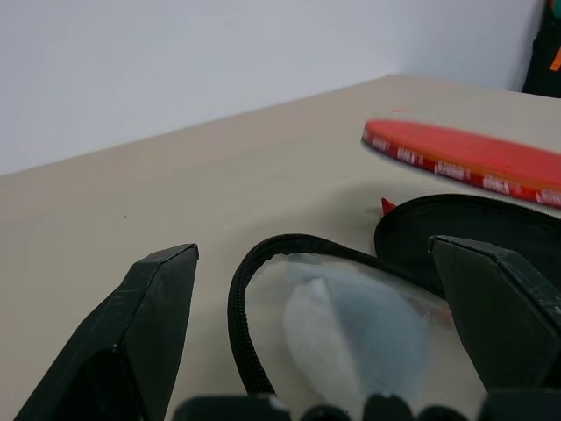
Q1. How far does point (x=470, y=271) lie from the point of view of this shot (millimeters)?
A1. 83 millimetres

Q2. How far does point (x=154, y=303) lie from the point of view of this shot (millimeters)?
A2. 71 millimetres

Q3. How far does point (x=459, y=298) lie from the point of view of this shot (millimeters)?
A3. 89 millimetres

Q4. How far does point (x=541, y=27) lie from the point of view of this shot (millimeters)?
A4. 1035 millimetres

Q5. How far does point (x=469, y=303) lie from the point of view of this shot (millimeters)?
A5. 84 millimetres

